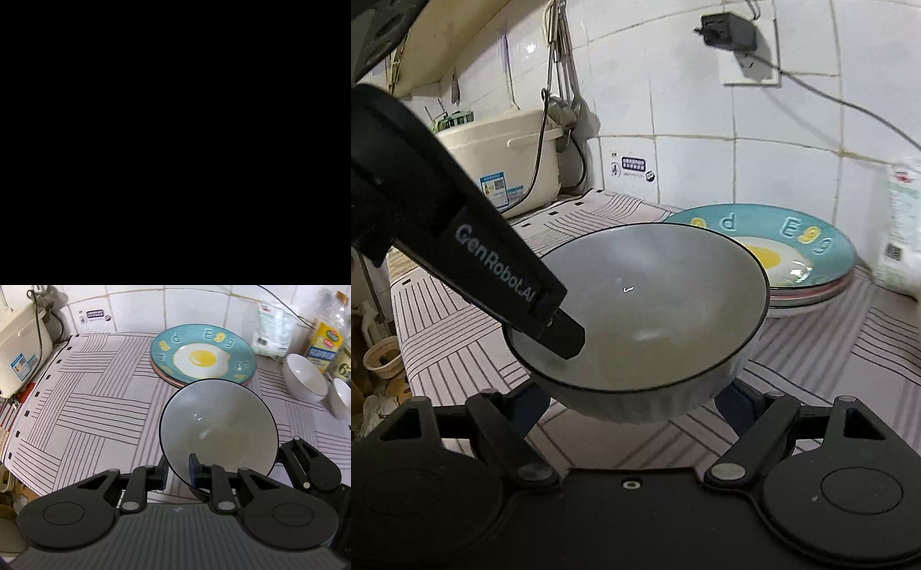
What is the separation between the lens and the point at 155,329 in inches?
15.00

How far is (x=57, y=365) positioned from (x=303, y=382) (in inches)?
24.13

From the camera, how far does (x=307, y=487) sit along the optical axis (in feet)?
0.346

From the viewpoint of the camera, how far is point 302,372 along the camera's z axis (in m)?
0.273

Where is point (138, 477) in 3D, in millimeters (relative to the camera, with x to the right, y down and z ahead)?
(-22, 28, 85)

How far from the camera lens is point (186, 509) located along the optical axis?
6.1cm

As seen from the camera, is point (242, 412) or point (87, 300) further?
point (87, 300)

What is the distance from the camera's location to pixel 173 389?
0.289 metres

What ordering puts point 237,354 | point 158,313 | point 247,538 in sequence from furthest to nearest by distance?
1. point 158,313
2. point 237,354
3. point 247,538

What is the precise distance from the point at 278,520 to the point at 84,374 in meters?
0.388

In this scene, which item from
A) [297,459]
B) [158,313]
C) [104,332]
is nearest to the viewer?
[297,459]

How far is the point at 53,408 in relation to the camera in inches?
10.52

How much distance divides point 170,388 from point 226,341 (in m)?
0.162

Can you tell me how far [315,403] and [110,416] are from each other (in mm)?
431

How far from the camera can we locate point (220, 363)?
28.3 cm

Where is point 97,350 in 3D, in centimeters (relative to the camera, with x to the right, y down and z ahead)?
(-20.3, -19.3, 34.8)

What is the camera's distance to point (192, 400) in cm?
16.5

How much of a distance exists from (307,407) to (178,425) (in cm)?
30.1

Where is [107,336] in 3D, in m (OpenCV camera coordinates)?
(-0.193, -0.244, 0.370)

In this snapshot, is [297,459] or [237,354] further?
[237,354]

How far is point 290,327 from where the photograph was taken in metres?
0.247

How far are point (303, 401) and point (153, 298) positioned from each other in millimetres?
407

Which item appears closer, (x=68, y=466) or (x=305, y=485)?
(x=305, y=485)
